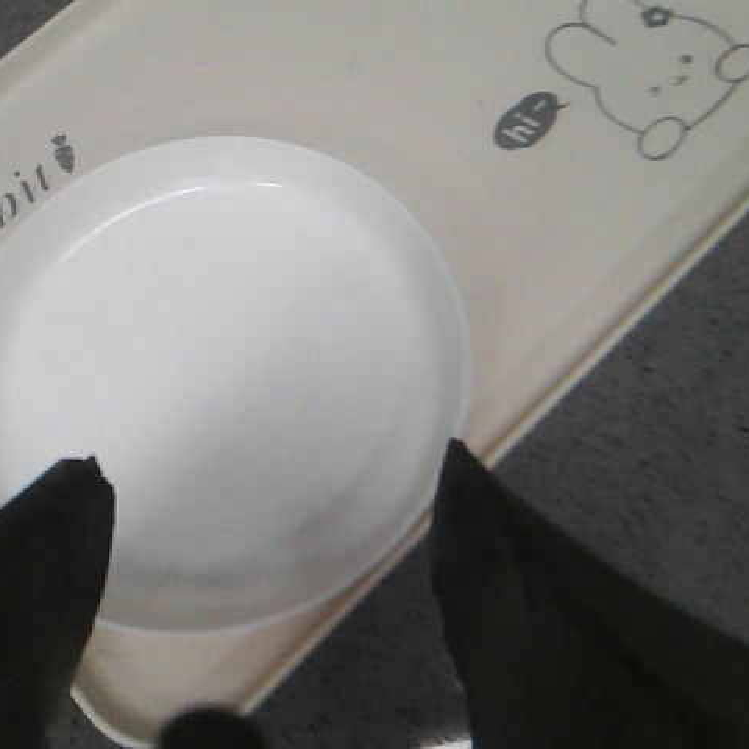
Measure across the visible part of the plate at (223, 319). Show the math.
True size ≈ 18.0 cm
Opposite edges: (17, 228), (404, 531)
Apparent size = √((404 - 17)² + (531 - 228)²) = 492 px
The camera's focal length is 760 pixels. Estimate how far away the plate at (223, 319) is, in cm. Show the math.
Depth = focal length × true size / apparent size = 760 × 18.0 / 492 = 27.8 cm
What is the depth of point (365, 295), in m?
0.28
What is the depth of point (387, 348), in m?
0.28
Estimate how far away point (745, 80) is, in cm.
30.3
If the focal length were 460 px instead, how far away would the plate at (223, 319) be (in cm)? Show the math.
Depth = focal length × true size / apparent size = 460 × 18.0 / 492 = 16.8 cm
